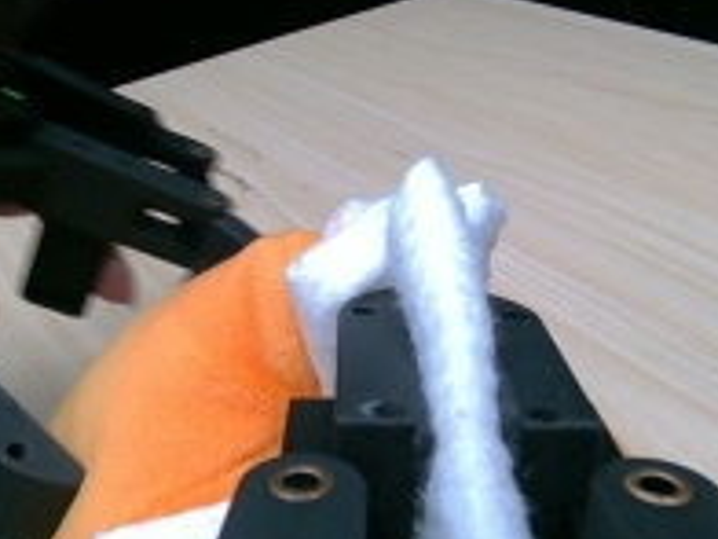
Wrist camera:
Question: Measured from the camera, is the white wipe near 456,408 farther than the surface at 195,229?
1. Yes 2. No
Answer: 2

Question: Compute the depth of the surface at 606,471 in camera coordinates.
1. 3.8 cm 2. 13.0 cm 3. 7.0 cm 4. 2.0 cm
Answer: 3

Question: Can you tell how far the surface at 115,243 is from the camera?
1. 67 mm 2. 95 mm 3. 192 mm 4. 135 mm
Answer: 3

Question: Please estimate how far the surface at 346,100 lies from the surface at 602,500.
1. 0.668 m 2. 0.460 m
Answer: 2

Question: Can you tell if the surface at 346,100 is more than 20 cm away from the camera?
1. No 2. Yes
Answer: 2

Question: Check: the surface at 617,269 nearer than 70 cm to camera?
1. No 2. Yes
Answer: 2

